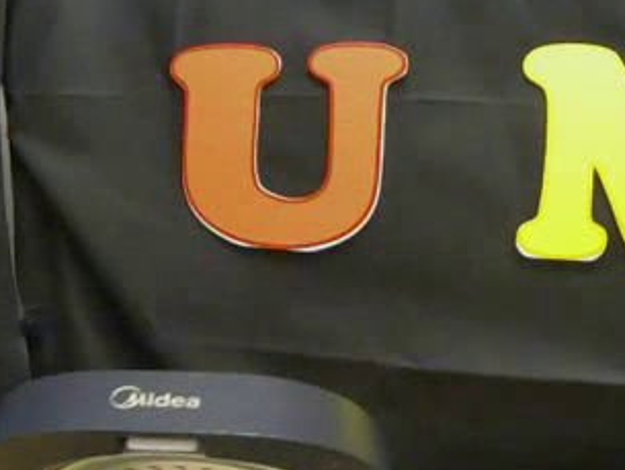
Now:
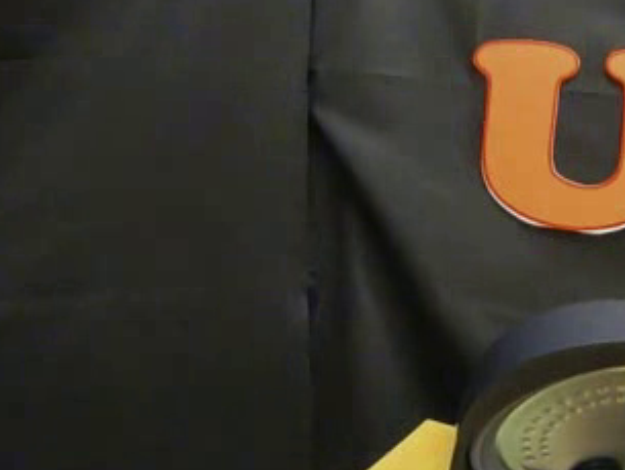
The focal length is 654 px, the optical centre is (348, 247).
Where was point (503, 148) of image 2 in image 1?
[203, 164]
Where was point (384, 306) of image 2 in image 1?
[103, 341]
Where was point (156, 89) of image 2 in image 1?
out of view
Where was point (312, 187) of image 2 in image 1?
[20, 219]
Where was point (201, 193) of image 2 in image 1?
out of view
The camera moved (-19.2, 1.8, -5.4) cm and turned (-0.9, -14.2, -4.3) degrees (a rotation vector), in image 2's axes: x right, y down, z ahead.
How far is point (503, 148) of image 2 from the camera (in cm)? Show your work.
Same point in image 1: (203, 164)
Lens distortion: too large to triangulate
Depth ≈ 90.1 cm
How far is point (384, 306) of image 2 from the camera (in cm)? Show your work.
Same point in image 1: (103, 341)
Lens distortion: too large to triangulate
Depth ≈ 101.9 cm
